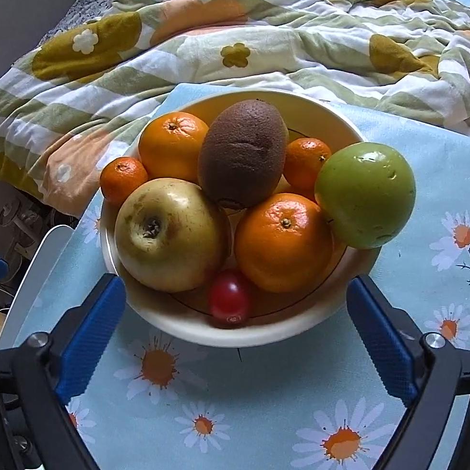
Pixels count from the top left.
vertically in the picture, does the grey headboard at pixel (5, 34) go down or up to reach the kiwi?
Down
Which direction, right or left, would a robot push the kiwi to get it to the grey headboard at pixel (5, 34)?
Left
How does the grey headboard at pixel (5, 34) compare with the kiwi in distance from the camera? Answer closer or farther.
Farther
